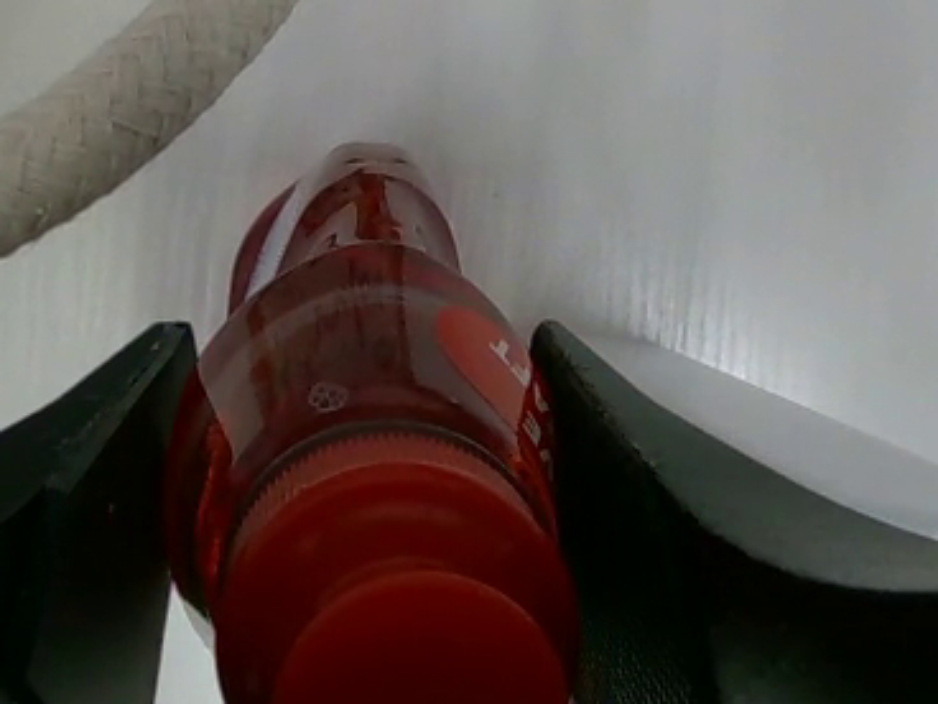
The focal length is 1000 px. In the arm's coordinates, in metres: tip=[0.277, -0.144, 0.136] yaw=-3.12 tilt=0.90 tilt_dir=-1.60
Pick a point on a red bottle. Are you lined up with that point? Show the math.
Red bottle: at (363, 524)
Spot straight below the gripper: (355, 349)
Gap right in the image: about -0.002 m
Gap up in the image: about -0.008 m
Image right, in the arm's axes = (cos(yaw), sin(yaw)) = (cos(-3.12), sin(-3.12)) = (-1.000, -0.022)
Image up, in the arm's axes = (-sin(yaw), cos(yaw)) = (0.022, -1.000)
Move = gap right * image right + gap up * image up = -0.002 * (-1.000, -0.022) + (-0.008) * (0.022, -1.000) = (0.002, 0.008) m
New position = tip + move = (0.277, -0.144) + (0.002, 0.008) = (0.279, -0.136) m
Distance to move = sqrt(0.002^2 + 0.008^2) = 0.008 m
Lined up (within 0.02 m)? 0.008 < 0.02, so yes
